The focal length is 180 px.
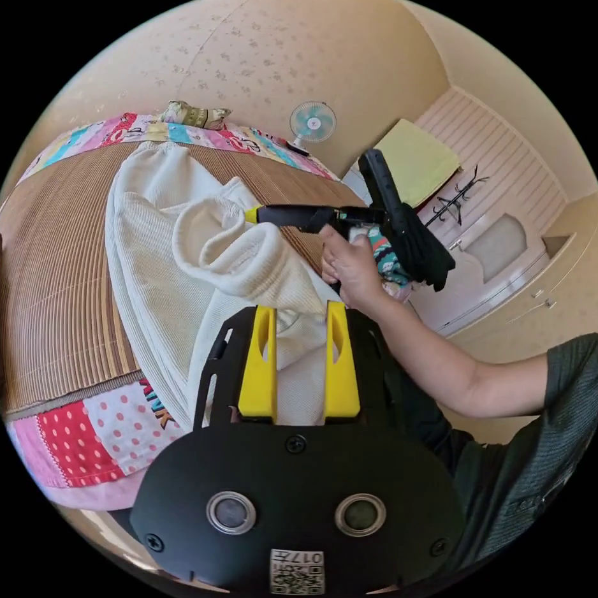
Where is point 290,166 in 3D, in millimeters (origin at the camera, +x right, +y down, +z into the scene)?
(-56, -792, 913)

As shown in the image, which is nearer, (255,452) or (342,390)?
(255,452)

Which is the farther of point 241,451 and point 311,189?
point 311,189

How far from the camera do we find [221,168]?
1.764ft

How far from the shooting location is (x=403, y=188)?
169.2 centimetres

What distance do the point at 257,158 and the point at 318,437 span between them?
1.090m

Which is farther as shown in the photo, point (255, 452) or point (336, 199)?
point (336, 199)

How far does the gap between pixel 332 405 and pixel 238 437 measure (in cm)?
3.7

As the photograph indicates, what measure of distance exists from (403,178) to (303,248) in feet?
7.128

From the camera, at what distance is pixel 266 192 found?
1.876 ft

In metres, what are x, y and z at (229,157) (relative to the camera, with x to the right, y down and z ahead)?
(-0.315, -0.641, 0.632)

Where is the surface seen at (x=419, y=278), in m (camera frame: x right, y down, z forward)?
(0.514, -0.092, 0.663)

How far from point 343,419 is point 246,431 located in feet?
0.118

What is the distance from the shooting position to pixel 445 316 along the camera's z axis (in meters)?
2.125

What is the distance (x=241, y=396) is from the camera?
0.065m

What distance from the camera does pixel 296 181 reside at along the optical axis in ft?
2.600

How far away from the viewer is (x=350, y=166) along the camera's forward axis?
2046mm

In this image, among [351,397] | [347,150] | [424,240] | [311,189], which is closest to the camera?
[351,397]

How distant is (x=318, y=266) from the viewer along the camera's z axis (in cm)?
44.5

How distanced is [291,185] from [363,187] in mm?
1788

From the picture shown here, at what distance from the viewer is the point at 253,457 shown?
40 millimetres

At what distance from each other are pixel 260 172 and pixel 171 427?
2.861 ft

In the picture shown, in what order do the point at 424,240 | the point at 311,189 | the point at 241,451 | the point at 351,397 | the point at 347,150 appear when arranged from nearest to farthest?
the point at 241,451, the point at 351,397, the point at 424,240, the point at 311,189, the point at 347,150
